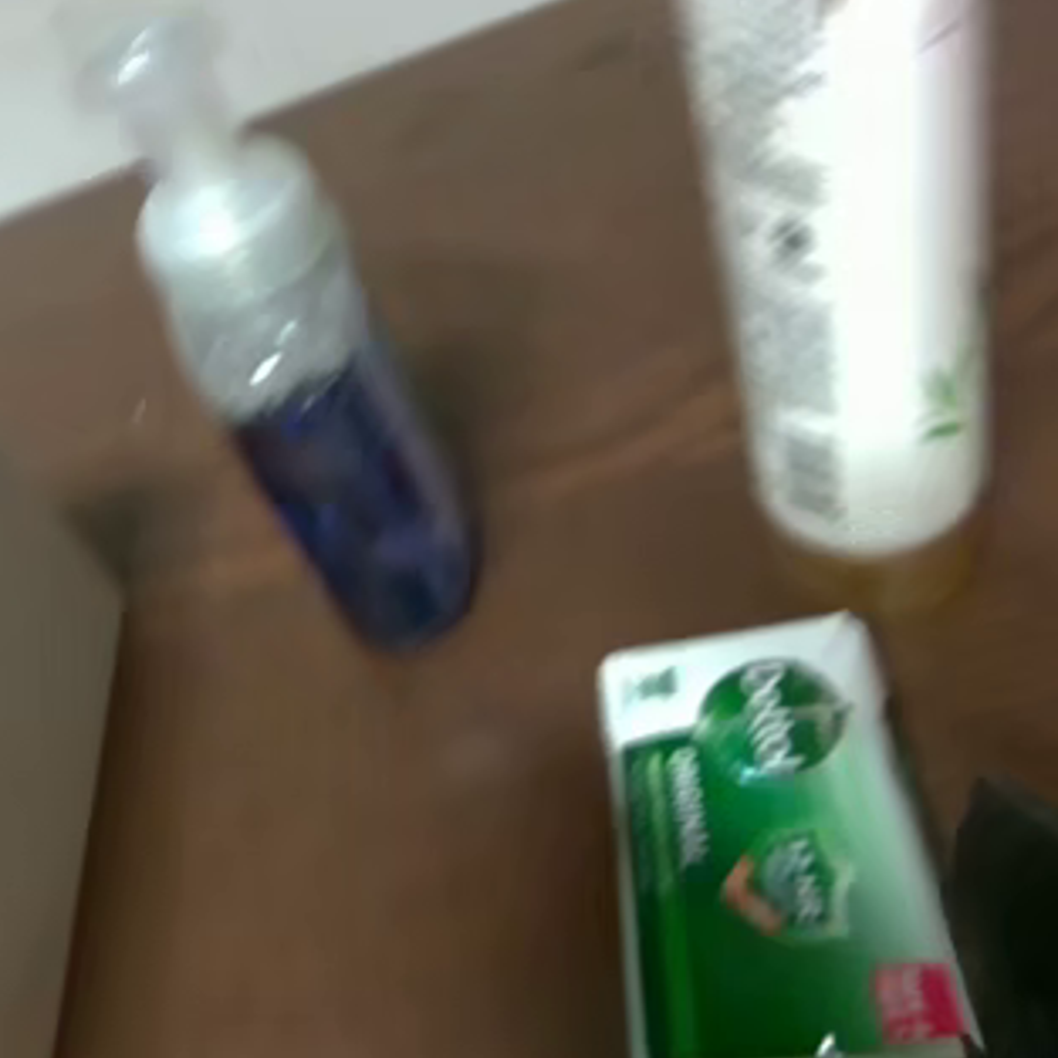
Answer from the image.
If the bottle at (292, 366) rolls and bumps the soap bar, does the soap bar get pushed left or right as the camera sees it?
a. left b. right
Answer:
b
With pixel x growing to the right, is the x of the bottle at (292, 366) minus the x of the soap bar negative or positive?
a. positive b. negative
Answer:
b
